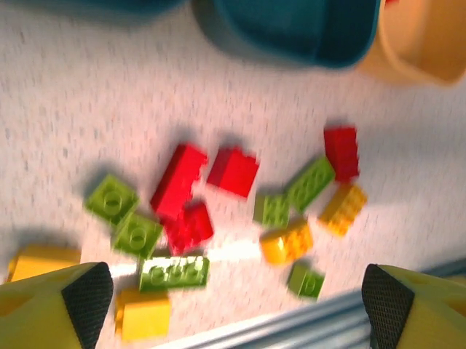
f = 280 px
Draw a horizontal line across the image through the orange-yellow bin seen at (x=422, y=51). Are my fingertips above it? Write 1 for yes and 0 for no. 0
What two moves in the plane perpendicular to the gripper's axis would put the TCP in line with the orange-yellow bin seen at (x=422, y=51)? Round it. right by 24 cm, up by 5 cm
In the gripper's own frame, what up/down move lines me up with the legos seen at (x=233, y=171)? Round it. down by 4 cm
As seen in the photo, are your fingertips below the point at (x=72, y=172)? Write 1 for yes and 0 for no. 1
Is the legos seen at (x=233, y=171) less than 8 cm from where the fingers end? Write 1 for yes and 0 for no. 0
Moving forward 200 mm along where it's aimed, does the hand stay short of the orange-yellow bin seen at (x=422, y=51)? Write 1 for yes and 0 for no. 1
